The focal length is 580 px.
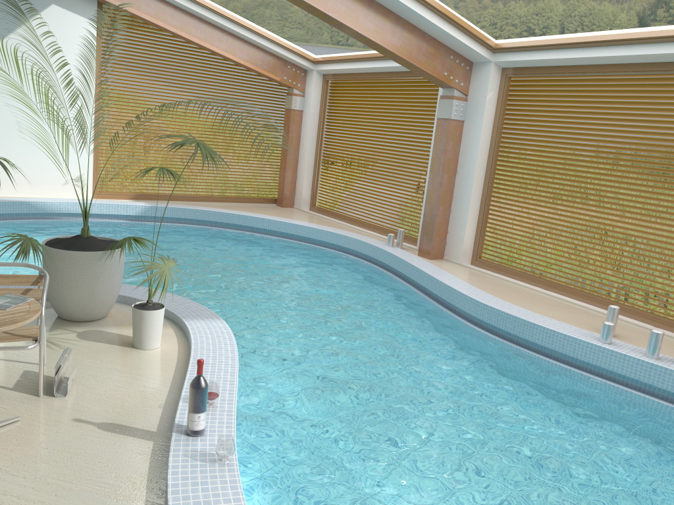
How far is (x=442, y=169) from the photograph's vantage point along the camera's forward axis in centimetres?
897

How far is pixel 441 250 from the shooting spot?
9336 mm

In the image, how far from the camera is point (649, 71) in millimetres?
6833

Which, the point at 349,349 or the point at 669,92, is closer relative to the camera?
the point at 349,349

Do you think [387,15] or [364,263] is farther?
[364,263]

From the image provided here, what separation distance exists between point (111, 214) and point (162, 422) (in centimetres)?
809

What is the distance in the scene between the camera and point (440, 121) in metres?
8.98

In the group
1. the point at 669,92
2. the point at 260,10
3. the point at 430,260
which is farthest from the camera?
the point at 260,10

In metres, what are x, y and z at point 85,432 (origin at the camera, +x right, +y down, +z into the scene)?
(-1.42, 1.02, 3.29)

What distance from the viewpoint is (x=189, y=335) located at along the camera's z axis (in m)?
4.73

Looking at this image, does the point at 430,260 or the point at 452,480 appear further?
the point at 430,260

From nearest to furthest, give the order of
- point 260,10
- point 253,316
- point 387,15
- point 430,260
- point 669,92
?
1. point 253,316
2. point 669,92
3. point 387,15
4. point 430,260
5. point 260,10

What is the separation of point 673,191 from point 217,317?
18.0 ft

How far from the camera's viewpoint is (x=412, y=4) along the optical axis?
7.51 metres

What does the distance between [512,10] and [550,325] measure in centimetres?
1197

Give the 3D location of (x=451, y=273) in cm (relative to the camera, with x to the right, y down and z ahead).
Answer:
(166, 30, 846)

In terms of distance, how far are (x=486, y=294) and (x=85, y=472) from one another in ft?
17.2

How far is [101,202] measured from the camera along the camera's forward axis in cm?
1072

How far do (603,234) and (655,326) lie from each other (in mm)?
1369

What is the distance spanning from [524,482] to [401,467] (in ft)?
2.61

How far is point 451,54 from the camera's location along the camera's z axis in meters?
8.54

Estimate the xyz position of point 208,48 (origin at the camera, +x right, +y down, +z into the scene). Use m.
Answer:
(-2.54, -4.04, 11.54)

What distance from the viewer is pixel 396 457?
3.89m
